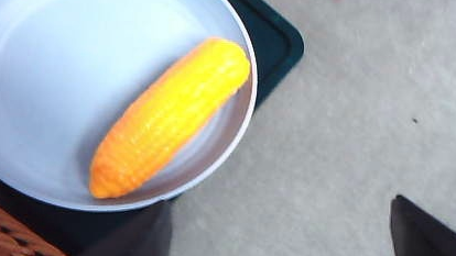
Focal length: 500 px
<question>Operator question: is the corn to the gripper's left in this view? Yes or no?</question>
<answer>yes</answer>
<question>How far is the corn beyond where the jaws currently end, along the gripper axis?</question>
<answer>195 millimeters</answer>
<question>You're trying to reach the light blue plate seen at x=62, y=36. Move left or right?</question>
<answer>left</answer>
